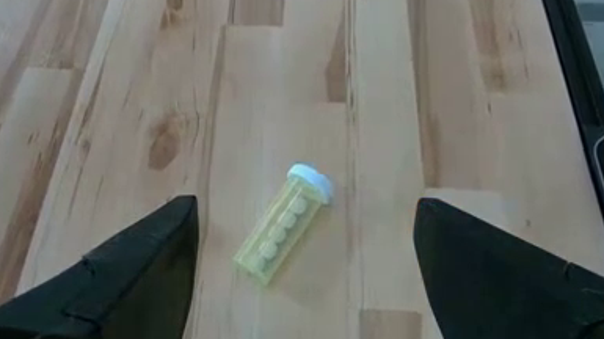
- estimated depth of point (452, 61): 336 mm
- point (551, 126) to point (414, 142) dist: 84 mm
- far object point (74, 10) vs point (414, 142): point (74, 10)
